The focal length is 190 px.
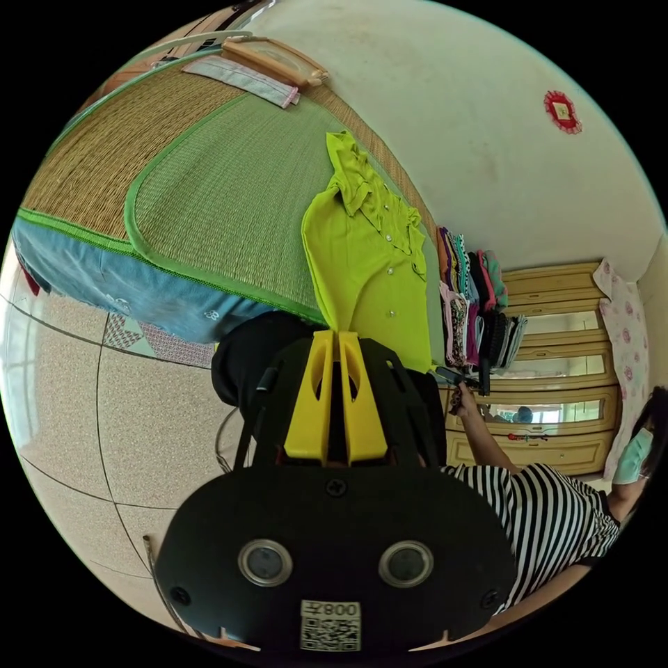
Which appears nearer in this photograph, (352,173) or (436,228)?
(352,173)

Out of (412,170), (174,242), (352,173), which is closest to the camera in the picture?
(174,242)

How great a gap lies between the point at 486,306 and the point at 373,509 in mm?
1793

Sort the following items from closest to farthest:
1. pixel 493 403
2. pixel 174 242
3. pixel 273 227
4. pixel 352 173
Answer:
pixel 174 242 → pixel 273 227 → pixel 352 173 → pixel 493 403

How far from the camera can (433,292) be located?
38.13 inches

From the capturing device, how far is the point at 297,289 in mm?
320

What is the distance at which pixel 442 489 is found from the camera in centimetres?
4.4

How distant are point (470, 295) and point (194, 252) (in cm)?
167.1

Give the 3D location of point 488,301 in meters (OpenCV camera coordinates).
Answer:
(1.227, -0.310, 1.270)

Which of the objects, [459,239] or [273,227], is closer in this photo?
[273,227]

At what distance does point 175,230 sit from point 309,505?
30.5 cm

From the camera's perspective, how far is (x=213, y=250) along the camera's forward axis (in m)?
0.220

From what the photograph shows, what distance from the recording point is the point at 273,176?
11.53 inches

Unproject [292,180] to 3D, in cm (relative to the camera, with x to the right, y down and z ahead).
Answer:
(-9.2, -33.7, 32.7)

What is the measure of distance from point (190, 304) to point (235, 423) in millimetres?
743

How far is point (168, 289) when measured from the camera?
0.201 meters

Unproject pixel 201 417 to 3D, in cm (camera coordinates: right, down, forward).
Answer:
(-57.3, 32.9, 67.7)

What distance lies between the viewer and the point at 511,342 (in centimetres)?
113.0

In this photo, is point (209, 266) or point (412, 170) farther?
point (412, 170)

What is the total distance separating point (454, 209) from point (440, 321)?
86.9 cm

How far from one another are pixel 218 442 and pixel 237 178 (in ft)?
3.111

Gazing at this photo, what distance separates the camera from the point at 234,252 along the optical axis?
0.243 metres

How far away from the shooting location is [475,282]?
1.322 meters
